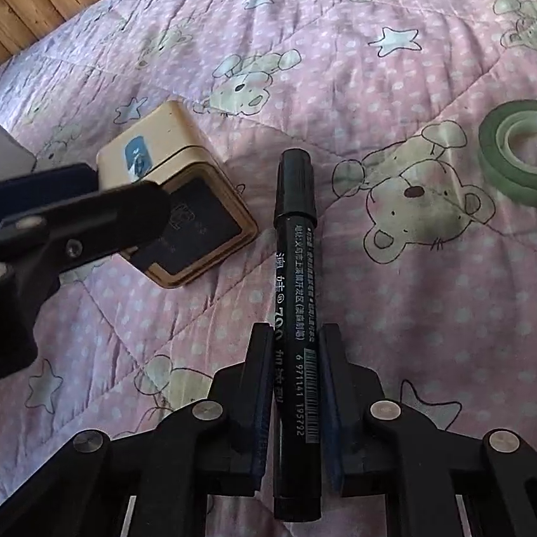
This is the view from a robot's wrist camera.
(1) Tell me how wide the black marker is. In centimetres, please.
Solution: 1.3 cm
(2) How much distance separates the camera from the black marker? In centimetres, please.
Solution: 12.9 cm
